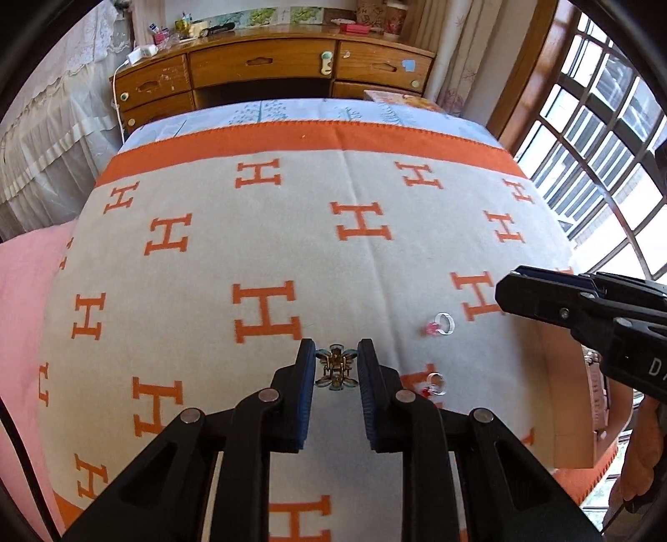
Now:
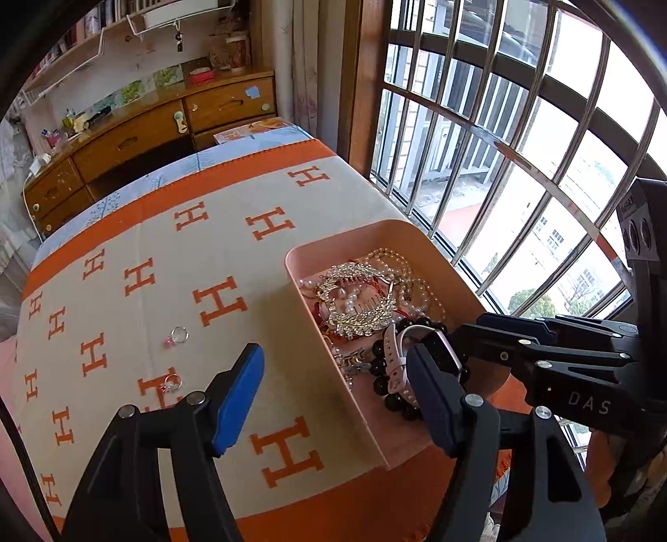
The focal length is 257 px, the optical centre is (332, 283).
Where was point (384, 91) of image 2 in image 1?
[537, 122]
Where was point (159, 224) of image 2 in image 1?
[376, 166]
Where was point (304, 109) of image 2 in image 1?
[450, 102]
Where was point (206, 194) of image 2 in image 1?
[427, 159]
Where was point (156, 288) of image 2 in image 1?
[395, 247]
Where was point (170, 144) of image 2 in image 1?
[304, 80]
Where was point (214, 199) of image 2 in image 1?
[440, 169]
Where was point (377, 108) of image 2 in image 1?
[524, 133]
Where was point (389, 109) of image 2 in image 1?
[532, 139]
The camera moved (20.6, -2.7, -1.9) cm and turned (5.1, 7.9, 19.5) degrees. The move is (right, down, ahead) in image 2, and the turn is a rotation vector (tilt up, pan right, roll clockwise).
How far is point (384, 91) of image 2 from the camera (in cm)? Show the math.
In image 1: (537, 122)
Lens distortion: too large to triangulate
Estimated depth ≈ 62.5 cm
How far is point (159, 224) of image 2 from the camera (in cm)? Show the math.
In image 1: (376, 166)
Lens distortion: too large to triangulate
Estimated depth ≈ 28.6 cm
